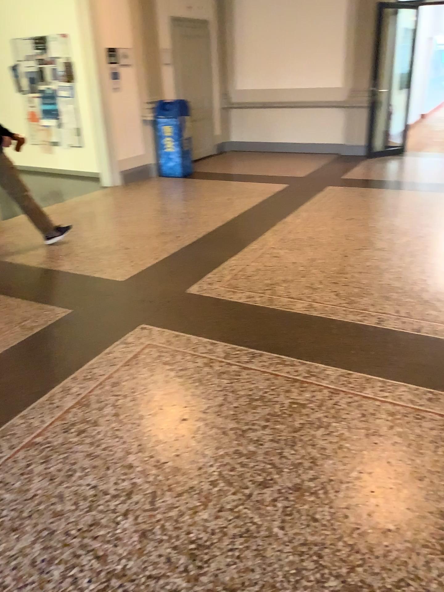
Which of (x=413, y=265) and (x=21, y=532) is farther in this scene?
(x=413, y=265)

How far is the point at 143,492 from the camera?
1866 millimetres

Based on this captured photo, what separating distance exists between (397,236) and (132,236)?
2517 mm

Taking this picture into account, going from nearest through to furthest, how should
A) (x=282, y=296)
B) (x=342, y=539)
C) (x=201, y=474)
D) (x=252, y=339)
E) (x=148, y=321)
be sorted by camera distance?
(x=342, y=539), (x=201, y=474), (x=252, y=339), (x=148, y=321), (x=282, y=296)

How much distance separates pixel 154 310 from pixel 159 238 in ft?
5.17

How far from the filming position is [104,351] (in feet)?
9.24

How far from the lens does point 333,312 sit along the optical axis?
316cm

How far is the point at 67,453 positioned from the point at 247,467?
762 mm

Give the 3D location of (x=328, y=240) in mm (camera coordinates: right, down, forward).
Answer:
(980, -447, 4488)

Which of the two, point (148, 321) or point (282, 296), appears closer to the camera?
point (148, 321)

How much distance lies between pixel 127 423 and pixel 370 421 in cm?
109

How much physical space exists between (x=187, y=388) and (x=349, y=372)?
0.84 metres

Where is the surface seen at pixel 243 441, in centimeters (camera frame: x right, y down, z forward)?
(9, 65, 210)

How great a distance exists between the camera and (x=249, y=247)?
4379 millimetres

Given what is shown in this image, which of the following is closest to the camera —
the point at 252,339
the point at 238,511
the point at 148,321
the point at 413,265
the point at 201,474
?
the point at 238,511

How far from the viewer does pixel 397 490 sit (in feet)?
6.00

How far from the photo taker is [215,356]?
8.97ft

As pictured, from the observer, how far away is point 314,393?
2.39 meters

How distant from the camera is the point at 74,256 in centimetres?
436

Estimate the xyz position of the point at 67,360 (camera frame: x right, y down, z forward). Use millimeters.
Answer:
(-860, 398, 2746)

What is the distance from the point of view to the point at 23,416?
230cm

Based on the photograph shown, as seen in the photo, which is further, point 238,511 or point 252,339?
point 252,339

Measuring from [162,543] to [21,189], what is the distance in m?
3.73
